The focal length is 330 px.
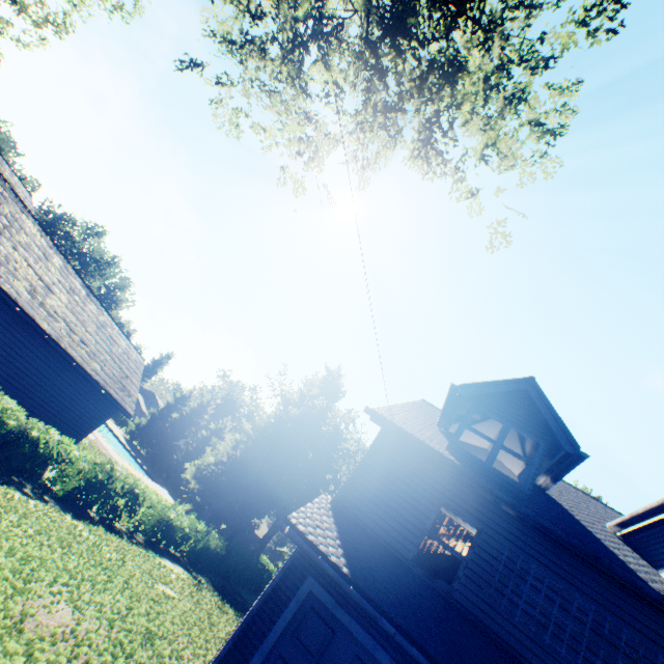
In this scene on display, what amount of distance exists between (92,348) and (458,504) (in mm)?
15350

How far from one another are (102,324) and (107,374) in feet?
7.78

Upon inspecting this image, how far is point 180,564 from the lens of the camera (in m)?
18.4

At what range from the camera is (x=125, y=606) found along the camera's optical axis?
7.88m

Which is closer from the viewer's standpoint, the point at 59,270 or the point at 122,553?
the point at 122,553

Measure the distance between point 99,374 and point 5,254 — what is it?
5.72 metres

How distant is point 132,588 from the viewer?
9055 mm

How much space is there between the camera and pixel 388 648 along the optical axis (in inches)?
245

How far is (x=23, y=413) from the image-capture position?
10.6 meters

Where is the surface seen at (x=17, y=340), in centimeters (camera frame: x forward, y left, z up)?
(1166, 1106, -31)

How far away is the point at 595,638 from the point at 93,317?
1905cm

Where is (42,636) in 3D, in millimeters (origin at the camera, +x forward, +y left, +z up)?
(5227, 4565, -4794)

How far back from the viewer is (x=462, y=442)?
14500 millimetres

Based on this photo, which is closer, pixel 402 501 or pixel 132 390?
pixel 402 501

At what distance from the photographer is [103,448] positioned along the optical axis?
2766 centimetres

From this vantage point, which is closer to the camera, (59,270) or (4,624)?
(4,624)

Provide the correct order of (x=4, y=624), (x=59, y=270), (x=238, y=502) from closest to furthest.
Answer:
(x=4, y=624) → (x=59, y=270) → (x=238, y=502)

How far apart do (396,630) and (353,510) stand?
2.51 meters

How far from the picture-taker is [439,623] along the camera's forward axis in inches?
235

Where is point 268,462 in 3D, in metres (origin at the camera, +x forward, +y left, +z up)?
(38.06, 7.32, -14.93)

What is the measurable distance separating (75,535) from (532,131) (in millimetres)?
18172

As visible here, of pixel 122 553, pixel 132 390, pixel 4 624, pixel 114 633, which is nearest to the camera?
pixel 4 624

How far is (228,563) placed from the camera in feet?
87.0
